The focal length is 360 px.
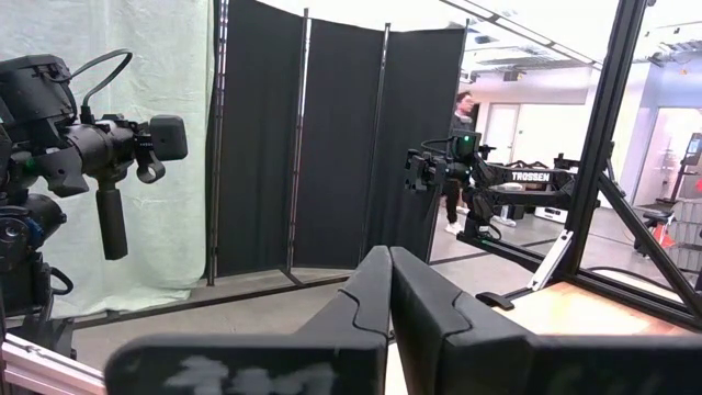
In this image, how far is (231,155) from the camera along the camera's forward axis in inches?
85.89

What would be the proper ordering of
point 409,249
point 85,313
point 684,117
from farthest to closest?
point 684,117 → point 409,249 → point 85,313

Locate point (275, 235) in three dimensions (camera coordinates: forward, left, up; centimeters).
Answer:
(243.6, 53.1, -24.6)

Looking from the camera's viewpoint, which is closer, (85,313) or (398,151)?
(85,313)

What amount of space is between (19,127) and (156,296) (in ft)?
6.475

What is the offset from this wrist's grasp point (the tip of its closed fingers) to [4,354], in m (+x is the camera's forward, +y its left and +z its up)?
(0.222, 0.339, -0.128)

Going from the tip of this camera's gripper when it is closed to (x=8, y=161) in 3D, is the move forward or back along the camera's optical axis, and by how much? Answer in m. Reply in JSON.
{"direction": "forward", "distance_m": 0.263}

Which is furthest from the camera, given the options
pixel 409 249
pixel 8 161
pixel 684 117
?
pixel 684 117

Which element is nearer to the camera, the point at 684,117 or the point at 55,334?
the point at 55,334

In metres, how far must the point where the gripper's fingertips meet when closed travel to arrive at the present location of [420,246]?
2.331

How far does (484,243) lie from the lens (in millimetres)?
909

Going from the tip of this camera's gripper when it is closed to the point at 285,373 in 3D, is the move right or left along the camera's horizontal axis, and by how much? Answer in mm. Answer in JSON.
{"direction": "left", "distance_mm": 17}

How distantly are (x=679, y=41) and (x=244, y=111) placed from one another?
538.9 centimetres

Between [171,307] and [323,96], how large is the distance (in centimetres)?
160.7

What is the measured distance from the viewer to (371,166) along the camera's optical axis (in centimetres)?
258.2

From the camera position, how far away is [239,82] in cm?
211.5

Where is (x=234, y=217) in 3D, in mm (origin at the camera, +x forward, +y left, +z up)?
(2273, 765, -117)

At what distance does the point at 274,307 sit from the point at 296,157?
97.1 centimetres

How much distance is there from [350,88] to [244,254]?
1.328 m

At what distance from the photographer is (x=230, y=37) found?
2046mm

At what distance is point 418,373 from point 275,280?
2.555 meters

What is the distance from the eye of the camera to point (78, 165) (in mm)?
415

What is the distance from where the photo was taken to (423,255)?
236.5 cm

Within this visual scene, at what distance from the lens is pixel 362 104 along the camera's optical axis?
2465 mm

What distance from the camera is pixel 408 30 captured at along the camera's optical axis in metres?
2.357

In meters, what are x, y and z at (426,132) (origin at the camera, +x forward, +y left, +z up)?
(2.301, -0.476, 0.438)
